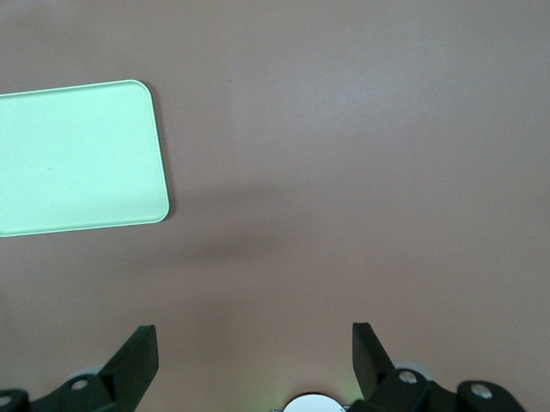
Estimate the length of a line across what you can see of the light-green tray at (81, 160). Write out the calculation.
Real size: about 26.9 cm
Edges: (72, 86), (85, 228)
Apparent size = sqrt((85 - 72)^2 + (228 - 86)^2) = 143 px
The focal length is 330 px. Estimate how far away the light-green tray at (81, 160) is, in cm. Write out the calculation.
Distance from the camera = focal length * real size / apparent size = 330 * 26.9 / 143 = 62.1 cm
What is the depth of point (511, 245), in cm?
63.6
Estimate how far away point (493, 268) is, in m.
0.647
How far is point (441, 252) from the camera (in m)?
0.644
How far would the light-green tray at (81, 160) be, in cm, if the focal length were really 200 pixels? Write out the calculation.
Distance from the camera = focal length * real size / apparent size = 200 * 26.9 / 143 = 37.6 cm
